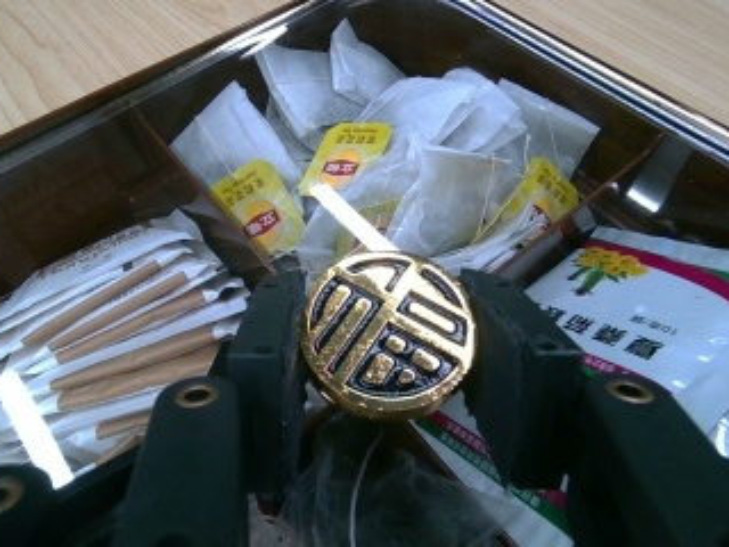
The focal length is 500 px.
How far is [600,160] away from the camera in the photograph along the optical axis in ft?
0.588

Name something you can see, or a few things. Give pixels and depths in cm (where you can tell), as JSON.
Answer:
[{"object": "red band", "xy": [721, 283]}, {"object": "round gold-and-black embossed medallion", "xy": [388, 333], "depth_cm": 9.0}]

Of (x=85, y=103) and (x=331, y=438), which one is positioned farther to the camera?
(x=85, y=103)

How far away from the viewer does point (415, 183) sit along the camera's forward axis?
15.2cm

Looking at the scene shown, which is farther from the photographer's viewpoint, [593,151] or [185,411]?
[593,151]

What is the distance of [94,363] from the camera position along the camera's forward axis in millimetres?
128

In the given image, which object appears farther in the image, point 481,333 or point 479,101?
point 479,101

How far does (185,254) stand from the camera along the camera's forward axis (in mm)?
154

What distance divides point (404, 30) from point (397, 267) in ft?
0.479

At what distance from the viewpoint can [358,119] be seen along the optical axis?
0.182 m

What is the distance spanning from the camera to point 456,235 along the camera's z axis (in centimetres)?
16.0

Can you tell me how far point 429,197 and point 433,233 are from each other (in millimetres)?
11

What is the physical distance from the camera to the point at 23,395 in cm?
12.3

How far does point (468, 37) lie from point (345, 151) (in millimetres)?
71

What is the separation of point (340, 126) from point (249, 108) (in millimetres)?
33

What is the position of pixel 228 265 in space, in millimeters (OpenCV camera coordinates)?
(-43, -3, 155)

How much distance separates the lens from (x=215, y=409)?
6.3 cm

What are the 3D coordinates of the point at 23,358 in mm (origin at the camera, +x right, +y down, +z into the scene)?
(-95, 24, 133)
